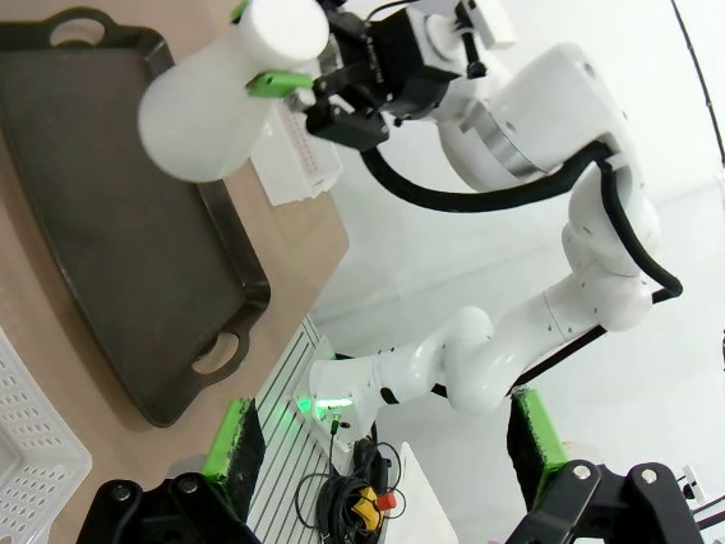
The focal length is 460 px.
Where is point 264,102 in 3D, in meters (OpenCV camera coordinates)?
(-0.067, -0.115, 0.296)

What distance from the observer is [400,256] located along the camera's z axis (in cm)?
179.5

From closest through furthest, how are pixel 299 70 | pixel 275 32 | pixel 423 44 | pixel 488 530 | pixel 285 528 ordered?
pixel 275 32 → pixel 299 70 → pixel 423 44 → pixel 285 528 → pixel 488 530

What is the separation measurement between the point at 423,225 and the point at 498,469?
3.829 ft

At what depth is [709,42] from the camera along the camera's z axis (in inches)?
44.57

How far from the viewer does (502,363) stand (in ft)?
2.775

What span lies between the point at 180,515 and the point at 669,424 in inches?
90.64

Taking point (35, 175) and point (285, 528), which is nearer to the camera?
point (35, 175)

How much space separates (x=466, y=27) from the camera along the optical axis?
316 millimetres

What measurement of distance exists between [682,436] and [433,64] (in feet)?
7.399

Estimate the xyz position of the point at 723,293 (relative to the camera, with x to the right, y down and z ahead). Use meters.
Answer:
(1.444, 0.089, 1.462)

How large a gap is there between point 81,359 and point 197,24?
0.571m

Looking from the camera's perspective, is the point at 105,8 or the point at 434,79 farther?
the point at 105,8

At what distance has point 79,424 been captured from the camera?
0.306 m

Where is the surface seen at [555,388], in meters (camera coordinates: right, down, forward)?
(0.794, 0.483, 1.756)

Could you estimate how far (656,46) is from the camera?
3.962 feet

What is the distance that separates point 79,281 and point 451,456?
191.3cm

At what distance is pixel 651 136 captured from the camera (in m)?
1.339

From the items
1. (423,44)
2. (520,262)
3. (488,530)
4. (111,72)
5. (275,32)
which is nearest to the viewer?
(275,32)

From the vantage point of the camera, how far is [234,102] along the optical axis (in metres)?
0.286

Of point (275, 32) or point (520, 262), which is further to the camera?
point (520, 262)

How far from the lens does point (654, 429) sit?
1762 mm

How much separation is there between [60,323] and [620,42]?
5.400 ft
